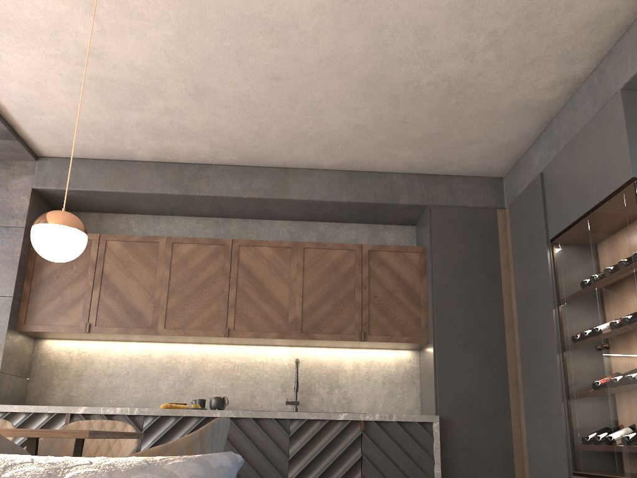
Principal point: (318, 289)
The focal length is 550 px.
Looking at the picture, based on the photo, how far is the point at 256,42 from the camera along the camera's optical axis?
331cm

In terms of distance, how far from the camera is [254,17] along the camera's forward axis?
3.12 metres

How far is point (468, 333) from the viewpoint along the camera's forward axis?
14.8ft

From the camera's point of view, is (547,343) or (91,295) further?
(91,295)

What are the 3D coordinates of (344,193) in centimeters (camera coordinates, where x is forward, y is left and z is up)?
(480, -23, 84)

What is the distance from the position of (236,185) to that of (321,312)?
1324 millimetres

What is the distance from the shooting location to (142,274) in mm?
4653

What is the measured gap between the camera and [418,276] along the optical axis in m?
4.78

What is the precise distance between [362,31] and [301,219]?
7.20 ft

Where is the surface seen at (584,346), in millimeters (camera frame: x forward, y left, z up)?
(3504, -1696, -367)

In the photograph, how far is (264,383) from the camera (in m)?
4.81

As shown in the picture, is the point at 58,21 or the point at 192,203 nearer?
the point at 58,21

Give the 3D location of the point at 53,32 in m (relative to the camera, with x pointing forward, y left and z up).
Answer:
(3.27, 1.58, 1.53)

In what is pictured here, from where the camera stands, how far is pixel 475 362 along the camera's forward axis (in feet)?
14.6

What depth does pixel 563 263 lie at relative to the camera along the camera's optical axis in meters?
3.82

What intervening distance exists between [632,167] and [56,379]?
457 centimetres

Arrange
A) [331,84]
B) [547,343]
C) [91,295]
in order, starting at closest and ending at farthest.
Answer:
[331,84] < [547,343] < [91,295]

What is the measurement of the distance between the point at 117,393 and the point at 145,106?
2.39 metres

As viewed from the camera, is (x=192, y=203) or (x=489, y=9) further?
(x=192, y=203)

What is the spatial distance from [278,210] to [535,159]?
220 cm

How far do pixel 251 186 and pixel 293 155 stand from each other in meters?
0.46

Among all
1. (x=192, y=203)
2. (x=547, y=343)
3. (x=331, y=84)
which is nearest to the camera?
(x=331, y=84)

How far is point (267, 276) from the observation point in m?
4.71
